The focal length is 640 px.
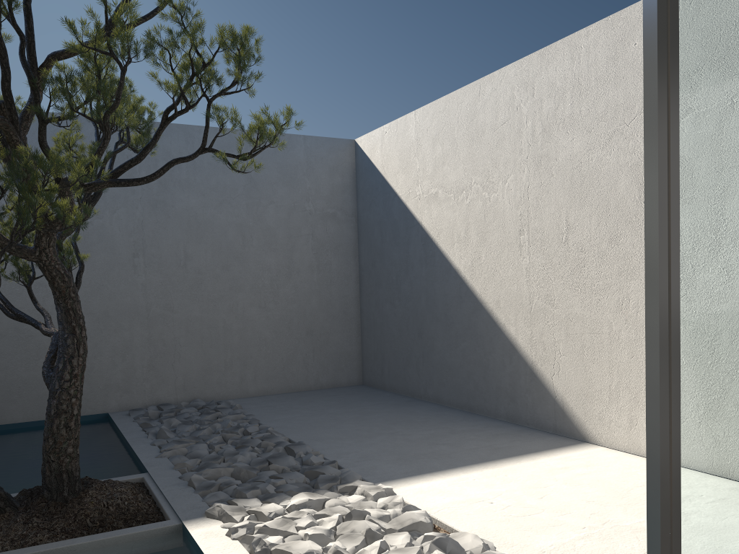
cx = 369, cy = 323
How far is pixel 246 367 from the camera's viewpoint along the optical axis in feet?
21.7

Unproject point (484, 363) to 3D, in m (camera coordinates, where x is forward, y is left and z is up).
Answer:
(5.30, -0.95, -0.33)

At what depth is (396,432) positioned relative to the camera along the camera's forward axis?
4828 millimetres

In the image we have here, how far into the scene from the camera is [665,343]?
32.9 inches

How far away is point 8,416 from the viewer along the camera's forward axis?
5.63 metres

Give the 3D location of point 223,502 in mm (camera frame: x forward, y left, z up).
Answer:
(3335, 764, -936)

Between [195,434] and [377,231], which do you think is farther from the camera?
[377,231]

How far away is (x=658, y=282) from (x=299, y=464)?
344 cm

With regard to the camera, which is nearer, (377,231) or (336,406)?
(336,406)

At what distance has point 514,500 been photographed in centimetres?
324

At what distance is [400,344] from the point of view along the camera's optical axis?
6485 millimetres

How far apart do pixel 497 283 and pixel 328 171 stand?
2.75 metres

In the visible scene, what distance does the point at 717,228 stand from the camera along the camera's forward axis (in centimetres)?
90

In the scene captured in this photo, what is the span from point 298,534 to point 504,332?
9.01ft

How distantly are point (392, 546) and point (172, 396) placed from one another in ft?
13.6

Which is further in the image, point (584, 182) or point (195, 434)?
point (195, 434)

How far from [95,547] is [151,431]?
210 cm

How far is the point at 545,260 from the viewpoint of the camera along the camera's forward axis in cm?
461

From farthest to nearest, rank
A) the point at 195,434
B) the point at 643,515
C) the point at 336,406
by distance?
the point at 336,406 → the point at 195,434 → the point at 643,515

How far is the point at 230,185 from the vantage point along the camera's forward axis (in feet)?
21.3

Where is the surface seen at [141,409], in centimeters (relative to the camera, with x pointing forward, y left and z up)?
(592, 211, -80)

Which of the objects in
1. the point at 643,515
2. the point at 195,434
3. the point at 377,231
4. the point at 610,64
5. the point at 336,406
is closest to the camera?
the point at 643,515

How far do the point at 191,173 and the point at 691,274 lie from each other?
19.7 feet
